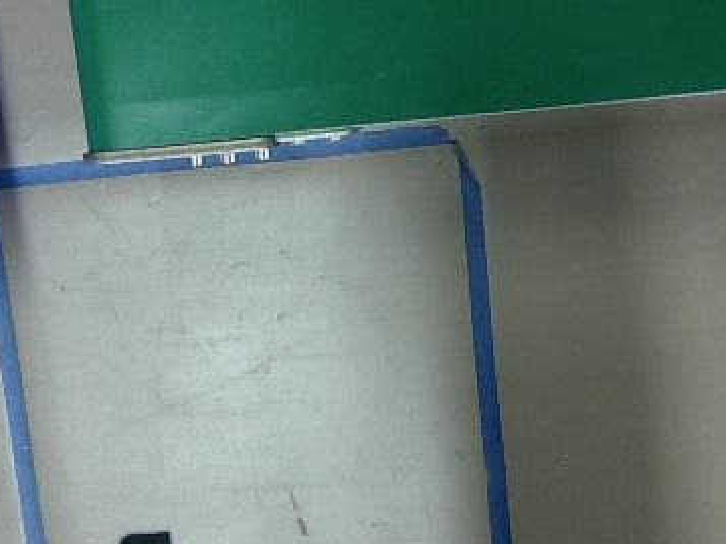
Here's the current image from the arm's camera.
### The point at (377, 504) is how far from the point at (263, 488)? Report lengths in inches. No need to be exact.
The distance is about 2 inches.

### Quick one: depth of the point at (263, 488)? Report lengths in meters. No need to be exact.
Close to 0.49 meters.

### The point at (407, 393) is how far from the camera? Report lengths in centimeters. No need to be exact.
Somewhere near 48 centimeters.

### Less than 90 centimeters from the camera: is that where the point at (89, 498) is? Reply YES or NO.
YES

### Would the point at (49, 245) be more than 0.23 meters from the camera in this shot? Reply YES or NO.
YES

